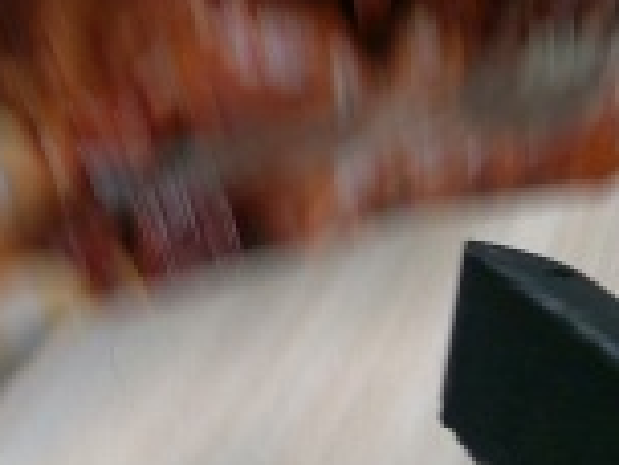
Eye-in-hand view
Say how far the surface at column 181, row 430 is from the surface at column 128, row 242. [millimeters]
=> 50 mm.
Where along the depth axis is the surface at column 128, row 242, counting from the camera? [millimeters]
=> 156 mm.
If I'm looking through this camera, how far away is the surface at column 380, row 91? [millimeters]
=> 156 mm.
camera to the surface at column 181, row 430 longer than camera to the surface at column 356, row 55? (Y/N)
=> Y.
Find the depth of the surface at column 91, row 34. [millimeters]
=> 133 mm.
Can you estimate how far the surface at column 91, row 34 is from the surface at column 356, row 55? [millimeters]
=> 44 mm.
